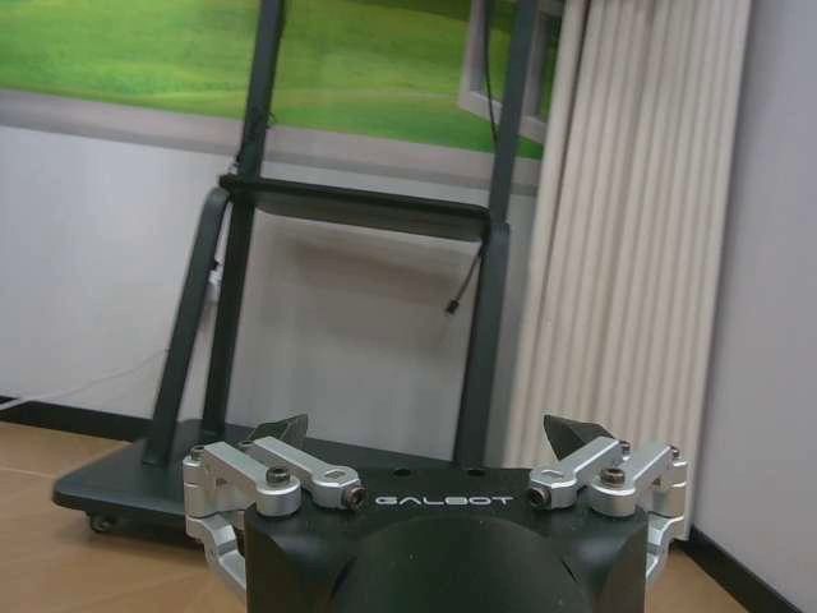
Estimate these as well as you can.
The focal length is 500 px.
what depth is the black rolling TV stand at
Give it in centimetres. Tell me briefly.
76.6 cm or so.
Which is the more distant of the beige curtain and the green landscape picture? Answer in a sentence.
The more distant is the green landscape picture.
